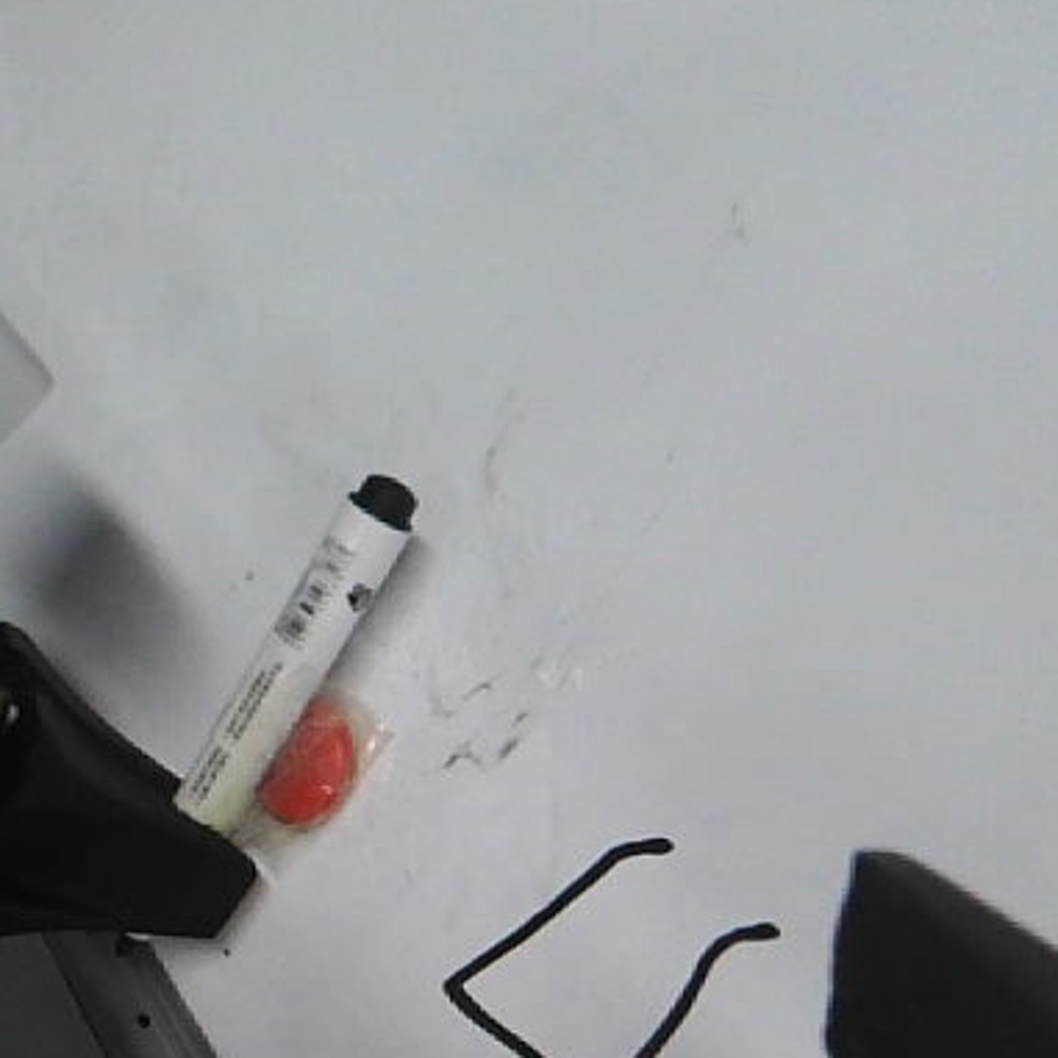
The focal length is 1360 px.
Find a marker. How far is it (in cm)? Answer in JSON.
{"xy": [370, 529], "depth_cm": 30.0}
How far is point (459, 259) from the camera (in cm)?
32.7
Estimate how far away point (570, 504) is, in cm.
29.4
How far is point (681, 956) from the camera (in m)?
0.26
